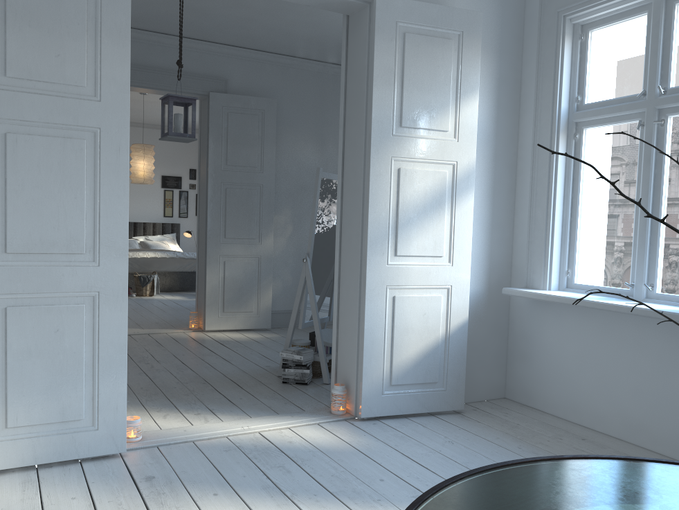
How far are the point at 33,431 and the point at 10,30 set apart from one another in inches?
65.8

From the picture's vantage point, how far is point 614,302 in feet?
10.3

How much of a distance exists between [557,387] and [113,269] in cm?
260

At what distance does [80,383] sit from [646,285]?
281 centimetres

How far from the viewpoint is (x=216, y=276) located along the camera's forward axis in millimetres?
6087

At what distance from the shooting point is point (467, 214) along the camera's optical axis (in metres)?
3.60

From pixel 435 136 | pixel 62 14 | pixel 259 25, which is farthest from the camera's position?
pixel 259 25

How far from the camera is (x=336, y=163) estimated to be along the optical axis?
6.76 meters

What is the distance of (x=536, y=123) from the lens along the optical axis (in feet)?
12.3

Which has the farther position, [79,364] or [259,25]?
[259,25]

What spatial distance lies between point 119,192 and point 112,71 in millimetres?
524

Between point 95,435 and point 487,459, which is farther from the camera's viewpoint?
point 487,459

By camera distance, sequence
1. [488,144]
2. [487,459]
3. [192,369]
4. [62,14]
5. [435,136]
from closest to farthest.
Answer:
[62,14], [487,459], [435,136], [488,144], [192,369]

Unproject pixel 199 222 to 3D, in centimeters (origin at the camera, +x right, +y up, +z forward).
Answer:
(-143, 33, 627)

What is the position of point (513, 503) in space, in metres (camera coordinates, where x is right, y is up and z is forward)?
(0.38, -0.55, 1.34)

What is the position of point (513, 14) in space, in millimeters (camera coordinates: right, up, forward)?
(1097, 1512, 3891)

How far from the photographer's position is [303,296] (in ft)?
14.2

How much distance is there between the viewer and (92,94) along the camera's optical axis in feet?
8.77

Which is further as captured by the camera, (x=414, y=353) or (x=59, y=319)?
(x=414, y=353)

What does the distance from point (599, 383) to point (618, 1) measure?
2077 millimetres

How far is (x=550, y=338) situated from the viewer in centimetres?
372

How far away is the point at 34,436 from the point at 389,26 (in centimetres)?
267

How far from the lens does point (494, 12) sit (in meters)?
3.82
